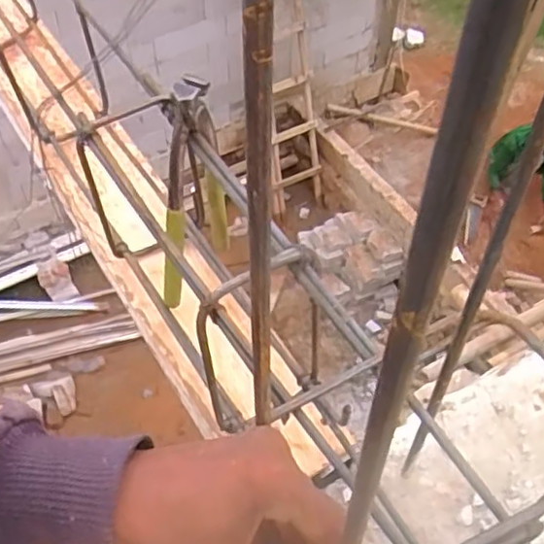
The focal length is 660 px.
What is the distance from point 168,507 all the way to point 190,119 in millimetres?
306

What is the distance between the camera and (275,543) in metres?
0.335

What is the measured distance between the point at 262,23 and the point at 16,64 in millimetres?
825

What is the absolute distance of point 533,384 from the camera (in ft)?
2.054

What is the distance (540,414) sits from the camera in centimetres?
60.9

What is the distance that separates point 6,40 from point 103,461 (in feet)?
2.578

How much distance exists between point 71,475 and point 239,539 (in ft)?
0.266

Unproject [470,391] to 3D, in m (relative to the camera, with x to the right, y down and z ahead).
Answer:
(0.191, 0.115, 0.635)

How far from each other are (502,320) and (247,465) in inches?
7.98

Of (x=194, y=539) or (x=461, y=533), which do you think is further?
(x=461, y=533)

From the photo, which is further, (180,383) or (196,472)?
(180,383)

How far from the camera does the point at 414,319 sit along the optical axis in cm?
12.8

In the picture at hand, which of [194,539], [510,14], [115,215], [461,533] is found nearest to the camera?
[510,14]

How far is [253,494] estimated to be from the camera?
0.927 feet

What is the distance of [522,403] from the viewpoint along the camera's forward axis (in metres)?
0.618

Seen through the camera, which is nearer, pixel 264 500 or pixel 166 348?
pixel 264 500

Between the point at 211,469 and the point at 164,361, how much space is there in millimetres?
339

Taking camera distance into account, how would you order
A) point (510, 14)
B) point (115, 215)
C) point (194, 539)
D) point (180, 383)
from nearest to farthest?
point (510, 14), point (194, 539), point (180, 383), point (115, 215)

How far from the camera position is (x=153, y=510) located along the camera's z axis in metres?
0.284

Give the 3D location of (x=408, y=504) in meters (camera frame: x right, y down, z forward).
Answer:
(0.117, 0.199, 0.560)

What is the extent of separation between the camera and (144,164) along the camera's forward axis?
30.27 inches

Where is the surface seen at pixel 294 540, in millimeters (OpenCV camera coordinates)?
(12, 138, 336)

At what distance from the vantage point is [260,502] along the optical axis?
0.929ft
